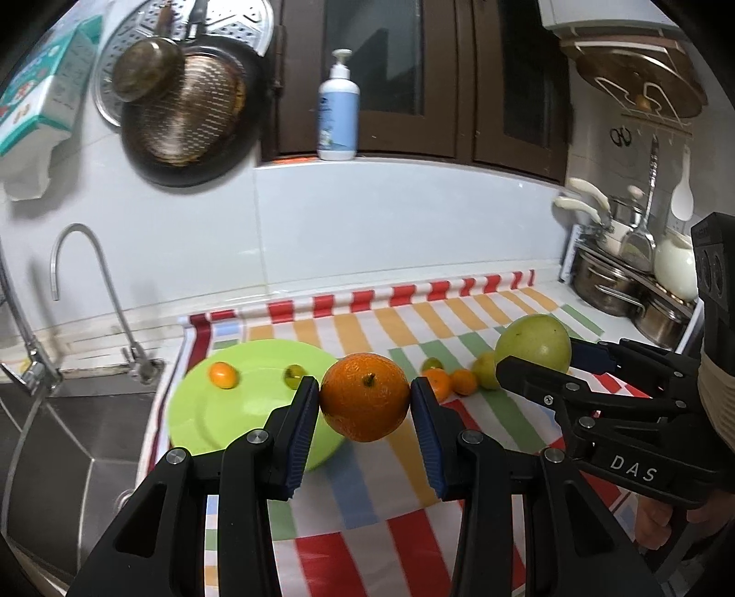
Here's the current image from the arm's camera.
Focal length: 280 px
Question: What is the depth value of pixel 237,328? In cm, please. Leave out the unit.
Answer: 43.0

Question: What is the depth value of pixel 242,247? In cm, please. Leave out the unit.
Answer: 39.3

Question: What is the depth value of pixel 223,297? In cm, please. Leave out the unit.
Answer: 42.1

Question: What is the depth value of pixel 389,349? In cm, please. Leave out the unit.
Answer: 39.8

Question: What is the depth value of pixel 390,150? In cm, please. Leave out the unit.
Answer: 44.4

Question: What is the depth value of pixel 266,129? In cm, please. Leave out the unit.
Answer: 36.3

